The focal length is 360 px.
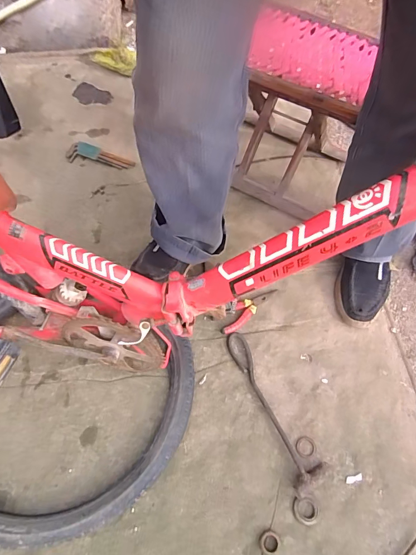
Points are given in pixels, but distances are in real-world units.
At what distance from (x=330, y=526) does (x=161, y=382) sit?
0.362 meters

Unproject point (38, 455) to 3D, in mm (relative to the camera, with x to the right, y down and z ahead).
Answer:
(-287, 302, 613)

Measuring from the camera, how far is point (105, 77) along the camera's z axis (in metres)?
1.082

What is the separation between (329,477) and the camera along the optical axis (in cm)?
60.1

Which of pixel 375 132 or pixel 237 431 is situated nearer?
pixel 375 132

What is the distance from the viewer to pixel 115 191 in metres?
0.881

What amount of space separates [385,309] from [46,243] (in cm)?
66.4

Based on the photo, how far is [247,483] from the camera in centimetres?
59.4

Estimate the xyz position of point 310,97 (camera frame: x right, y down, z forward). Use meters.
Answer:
(0.178, -0.309, 0.627)

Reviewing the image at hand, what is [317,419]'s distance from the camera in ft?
2.100

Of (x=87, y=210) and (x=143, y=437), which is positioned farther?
(x=87, y=210)

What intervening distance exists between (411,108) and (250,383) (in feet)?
1.636

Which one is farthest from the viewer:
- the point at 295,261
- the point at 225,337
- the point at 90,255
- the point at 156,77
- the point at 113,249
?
the point at 113,249

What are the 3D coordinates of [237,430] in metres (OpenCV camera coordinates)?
(0.053, 0.271, 0.633)

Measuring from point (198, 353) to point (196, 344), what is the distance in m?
0.019

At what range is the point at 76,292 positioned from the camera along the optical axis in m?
0.557

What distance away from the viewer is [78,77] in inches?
42.59

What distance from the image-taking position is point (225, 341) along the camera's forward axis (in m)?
0.712

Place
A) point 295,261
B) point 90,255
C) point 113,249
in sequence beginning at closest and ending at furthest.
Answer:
point 295,261
point 90,255
point 113,249

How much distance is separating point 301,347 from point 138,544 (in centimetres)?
43.2

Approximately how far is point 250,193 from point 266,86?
10.22 inches

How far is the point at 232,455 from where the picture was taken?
61.2cm

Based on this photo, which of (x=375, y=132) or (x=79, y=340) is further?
(x=79, y=340)
